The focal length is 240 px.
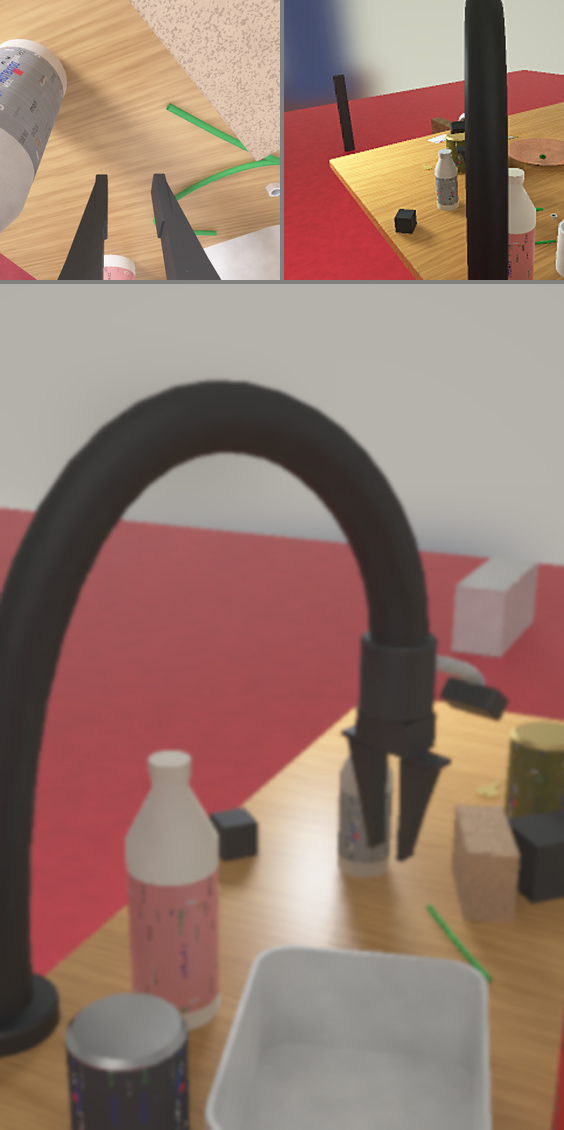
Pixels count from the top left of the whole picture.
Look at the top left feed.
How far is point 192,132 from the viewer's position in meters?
0.20

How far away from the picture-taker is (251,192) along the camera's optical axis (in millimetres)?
256

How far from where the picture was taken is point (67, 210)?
0.26 metres

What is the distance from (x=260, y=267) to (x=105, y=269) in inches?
7.00

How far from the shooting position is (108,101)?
17.9 cm

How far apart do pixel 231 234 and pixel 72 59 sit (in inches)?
10.67

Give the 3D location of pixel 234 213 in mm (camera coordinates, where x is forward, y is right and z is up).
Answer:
(277, 103, -80)

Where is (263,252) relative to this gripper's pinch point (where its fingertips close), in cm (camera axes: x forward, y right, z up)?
(13.2, 14.3, -9.8)

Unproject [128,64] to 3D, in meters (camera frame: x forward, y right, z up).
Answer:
(0.163, -0.008, 0.050)

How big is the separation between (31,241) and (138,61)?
0.835 ft

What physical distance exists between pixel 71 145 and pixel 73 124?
0.073 ft

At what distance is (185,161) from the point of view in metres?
0.22

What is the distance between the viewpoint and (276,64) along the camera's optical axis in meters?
0.10

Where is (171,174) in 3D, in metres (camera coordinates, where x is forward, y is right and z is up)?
(0.231, 0.029, -0.032)

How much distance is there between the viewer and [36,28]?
14.4 centimetres

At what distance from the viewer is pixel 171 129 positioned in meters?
0.20

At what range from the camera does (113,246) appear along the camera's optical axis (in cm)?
30.7

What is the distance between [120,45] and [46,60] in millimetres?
46

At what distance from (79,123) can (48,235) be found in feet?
0.56
